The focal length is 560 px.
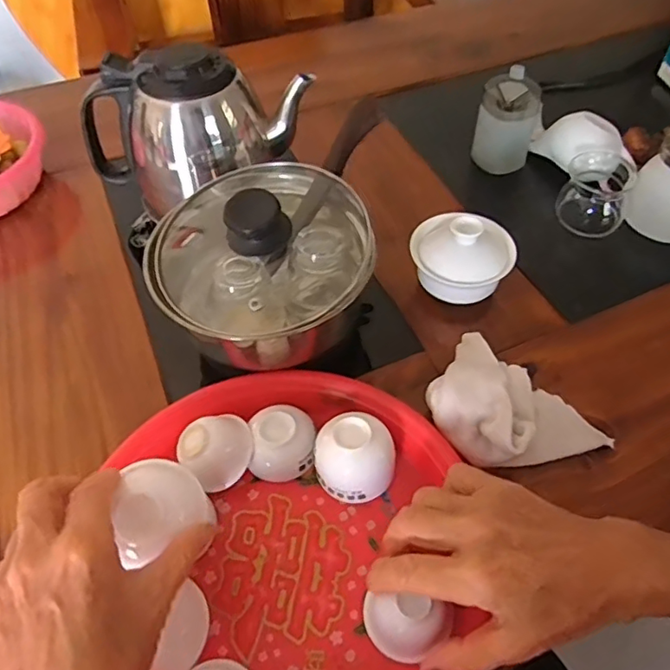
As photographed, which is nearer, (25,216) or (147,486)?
(147,486)

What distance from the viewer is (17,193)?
0.568 metres

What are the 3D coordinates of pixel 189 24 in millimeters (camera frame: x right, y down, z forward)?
(-388, -836, 1533)

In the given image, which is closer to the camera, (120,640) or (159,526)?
(120,640)

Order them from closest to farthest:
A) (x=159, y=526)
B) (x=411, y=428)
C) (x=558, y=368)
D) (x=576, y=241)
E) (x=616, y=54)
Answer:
(x=159, y=526)
(x=411, y=428)
(x=558, y=368)
(x=576, y=241)
(x=616, y=54)

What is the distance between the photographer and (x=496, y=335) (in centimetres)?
46.6

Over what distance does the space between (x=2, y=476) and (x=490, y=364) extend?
35.3 centimetres

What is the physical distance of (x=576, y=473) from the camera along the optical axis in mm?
388

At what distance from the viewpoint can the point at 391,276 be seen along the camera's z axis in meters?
0.506

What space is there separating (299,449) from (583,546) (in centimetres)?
18.6

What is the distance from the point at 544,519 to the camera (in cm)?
29.5

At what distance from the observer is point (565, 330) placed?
18.25 inches

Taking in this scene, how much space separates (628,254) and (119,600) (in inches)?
19.85

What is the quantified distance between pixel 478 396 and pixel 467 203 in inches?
11.35

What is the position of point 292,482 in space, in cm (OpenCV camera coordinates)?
(-2.8, 10.2, 39.2)

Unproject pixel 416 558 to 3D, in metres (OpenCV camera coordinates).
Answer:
(0.044, 0.118, 0.296)

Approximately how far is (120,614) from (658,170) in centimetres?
53.9

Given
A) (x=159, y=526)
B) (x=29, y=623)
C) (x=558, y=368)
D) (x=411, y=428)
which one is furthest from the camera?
(x=558, y=368)

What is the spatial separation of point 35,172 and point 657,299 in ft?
2.018

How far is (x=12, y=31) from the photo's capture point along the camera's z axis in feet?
5.091

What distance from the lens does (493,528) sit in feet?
0.949

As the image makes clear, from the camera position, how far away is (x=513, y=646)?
0.278 meters

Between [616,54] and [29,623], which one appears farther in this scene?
[616,54]
